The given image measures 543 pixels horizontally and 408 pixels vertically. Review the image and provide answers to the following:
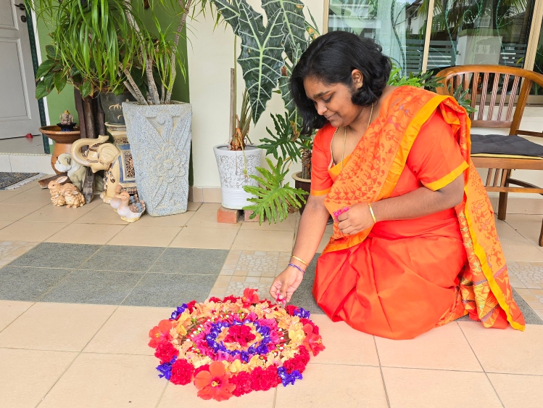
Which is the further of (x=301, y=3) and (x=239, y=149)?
(x=239, y=149)

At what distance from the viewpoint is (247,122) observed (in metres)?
2.49

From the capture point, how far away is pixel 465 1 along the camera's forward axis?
2.61 m

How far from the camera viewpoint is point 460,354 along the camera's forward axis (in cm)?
133

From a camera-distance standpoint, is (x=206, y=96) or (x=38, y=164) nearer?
(x=206, y=96)

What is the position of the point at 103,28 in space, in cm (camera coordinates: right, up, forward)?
(-77, 81, 209)

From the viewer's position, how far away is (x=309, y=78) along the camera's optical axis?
120 centimetres

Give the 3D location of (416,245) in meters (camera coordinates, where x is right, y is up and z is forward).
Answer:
(0.47, -0.13, 1.43)

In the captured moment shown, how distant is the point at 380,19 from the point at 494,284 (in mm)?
1830

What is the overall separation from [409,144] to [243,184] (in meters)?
1.36

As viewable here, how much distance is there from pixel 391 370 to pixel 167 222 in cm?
165

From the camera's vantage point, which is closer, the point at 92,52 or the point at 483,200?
the point at 483,200

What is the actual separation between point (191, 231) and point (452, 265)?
1.41 m

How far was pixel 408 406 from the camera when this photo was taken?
1125mm

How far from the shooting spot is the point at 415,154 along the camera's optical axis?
50.3 inches

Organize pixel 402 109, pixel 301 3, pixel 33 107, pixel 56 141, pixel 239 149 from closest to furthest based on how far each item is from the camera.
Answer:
pixel 402 109 → pixel 301 3 → pixel 239 149 → pixel 56 141 → pixel 33 107

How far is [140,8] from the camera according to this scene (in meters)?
2.75

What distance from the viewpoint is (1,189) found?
316 centimetres

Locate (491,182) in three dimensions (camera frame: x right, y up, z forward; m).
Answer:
(1.33, 0.13, 2.64)

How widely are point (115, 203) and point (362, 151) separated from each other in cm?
169

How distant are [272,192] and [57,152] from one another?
5.61 ft

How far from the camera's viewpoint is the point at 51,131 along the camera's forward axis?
10.0 feet

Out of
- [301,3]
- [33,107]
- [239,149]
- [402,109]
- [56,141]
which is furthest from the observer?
[33,107]
